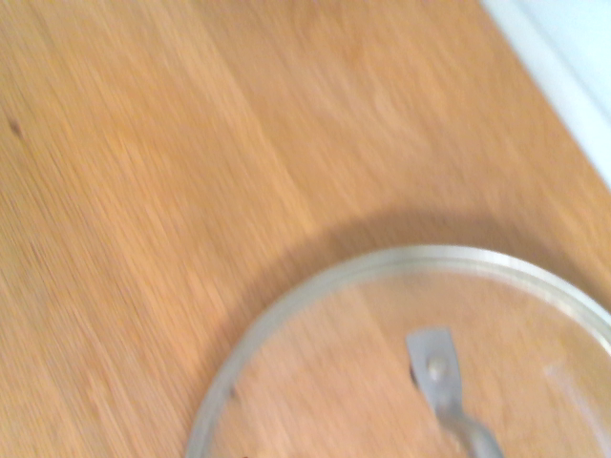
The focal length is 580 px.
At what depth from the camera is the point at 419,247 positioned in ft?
0.66

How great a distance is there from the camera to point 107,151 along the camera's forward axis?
21.0 cm

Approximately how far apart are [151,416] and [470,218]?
130 millimetres

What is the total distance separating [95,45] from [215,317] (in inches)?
4.39

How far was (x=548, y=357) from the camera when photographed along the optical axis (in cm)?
20.2

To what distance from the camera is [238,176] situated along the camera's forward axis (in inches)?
8.29

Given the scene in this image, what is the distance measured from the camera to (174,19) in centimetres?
22.3

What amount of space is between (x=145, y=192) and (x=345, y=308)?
0.269 feet

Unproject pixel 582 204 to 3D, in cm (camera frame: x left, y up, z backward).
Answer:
(-10.2, 0.7, -21.5)

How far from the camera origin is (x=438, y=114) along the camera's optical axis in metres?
0.22

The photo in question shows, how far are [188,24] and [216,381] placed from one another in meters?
0.13

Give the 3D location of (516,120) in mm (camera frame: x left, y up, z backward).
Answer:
(-79, 39, -221)

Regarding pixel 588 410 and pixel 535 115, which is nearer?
pixel 588 410

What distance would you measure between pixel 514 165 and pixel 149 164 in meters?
0.13

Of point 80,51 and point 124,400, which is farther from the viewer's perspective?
point 80,51

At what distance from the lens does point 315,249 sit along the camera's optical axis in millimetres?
207

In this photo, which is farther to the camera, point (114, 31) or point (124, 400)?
point (114, 31)

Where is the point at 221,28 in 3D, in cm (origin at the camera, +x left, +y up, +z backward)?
(3.2, 7.5, -22.3)

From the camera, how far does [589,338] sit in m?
0.20

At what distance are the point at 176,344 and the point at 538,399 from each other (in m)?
0.12

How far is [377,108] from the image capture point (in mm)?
219
